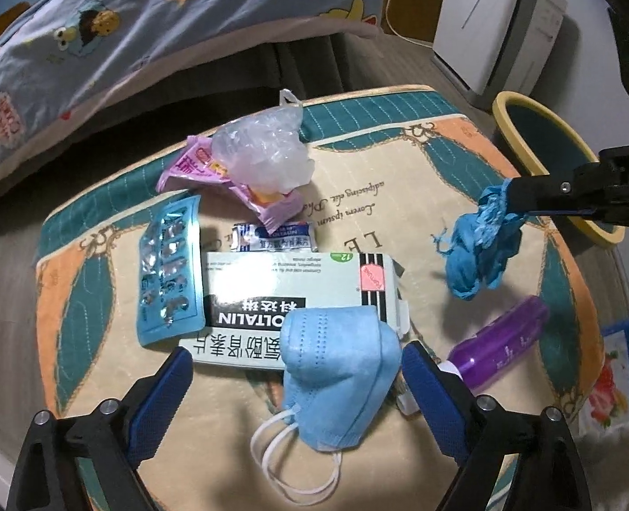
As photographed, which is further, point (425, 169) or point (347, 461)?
point (425, 169)

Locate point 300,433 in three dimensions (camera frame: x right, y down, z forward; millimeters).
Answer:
(-7, 101, 133)

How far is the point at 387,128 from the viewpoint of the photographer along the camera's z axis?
250mm

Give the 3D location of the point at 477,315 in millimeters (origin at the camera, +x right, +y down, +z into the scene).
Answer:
(120, 41, 171)

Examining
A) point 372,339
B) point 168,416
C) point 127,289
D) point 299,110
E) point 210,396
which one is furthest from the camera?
point 299,110

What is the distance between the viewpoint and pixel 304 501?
0.380ft

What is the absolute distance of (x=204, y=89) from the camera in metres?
0.41

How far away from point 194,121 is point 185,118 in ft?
0.13

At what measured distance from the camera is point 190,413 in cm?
13.8

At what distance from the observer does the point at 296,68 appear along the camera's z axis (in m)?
0.38

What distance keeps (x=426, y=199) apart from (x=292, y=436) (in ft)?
0.66

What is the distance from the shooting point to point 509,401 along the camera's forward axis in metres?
0.14

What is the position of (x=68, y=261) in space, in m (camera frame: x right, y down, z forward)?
(-0.229, 0.001, 0.180)

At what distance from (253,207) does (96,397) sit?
0.18 metres

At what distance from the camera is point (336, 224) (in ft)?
0.66

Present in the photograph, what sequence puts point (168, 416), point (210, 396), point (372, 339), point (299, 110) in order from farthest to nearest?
point (299, 110) > point (210, 396) > point (372, 339) > point (168, 416)

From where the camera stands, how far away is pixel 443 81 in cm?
77.1

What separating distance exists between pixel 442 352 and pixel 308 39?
45.8 cm

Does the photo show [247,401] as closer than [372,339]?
No

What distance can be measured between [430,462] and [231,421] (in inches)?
5.10

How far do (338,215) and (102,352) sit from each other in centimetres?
20.9

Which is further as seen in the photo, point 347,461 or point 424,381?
point 347,461

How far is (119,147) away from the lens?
0.57 metres
